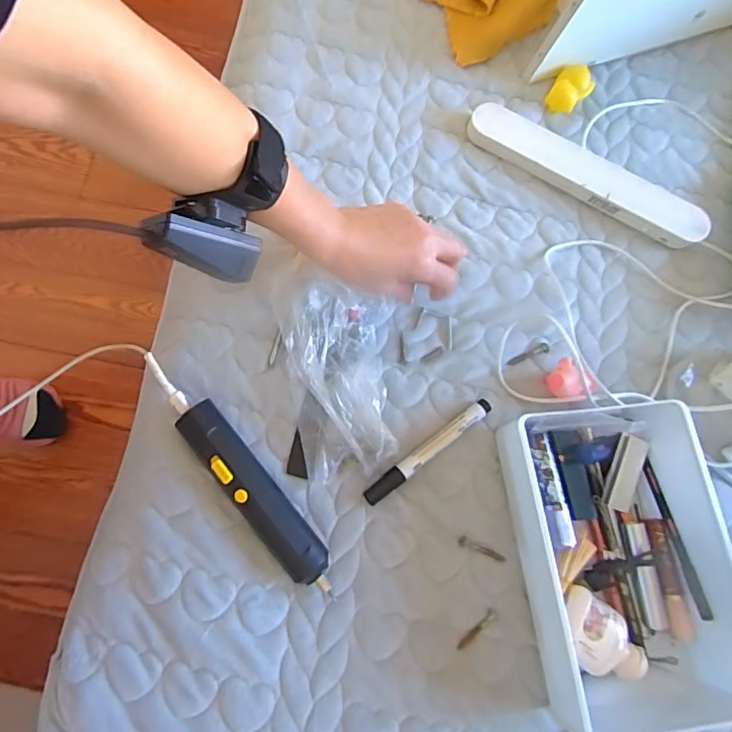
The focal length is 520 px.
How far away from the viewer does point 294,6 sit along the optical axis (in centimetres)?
52.2

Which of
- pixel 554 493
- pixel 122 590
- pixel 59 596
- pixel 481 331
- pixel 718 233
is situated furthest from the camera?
pixel 59 596

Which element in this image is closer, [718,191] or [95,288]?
[718,191]

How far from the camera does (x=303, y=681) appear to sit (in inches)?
16.27

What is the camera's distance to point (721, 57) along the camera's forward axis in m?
0.60

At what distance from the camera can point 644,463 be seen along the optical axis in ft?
1.59

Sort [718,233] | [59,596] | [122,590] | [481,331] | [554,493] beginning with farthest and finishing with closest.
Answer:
[59,596]
[718,233]
[481,331]
[554,493]
[122,590]

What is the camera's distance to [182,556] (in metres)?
0.41

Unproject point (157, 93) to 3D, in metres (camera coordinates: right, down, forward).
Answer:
(-0.094, -0.123, 0.215)

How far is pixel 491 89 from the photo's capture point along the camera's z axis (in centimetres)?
56.0

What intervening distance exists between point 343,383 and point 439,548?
163 mm

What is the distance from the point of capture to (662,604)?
46.2cm

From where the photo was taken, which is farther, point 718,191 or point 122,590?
point 718,191

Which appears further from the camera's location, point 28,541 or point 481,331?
point 28,541

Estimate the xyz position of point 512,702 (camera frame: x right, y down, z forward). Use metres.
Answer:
(0.111, 0.259, 0.441)

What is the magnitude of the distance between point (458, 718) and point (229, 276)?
378mm

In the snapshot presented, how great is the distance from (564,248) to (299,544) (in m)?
0.38

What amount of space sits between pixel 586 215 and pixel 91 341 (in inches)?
30.47

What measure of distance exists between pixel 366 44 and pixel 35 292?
0.72 m

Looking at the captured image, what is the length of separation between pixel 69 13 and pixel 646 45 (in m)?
0.62

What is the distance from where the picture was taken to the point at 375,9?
546mm

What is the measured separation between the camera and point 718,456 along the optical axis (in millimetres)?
514

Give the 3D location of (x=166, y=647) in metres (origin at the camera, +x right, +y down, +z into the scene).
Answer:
(-0.154, 0.213, 0.401)
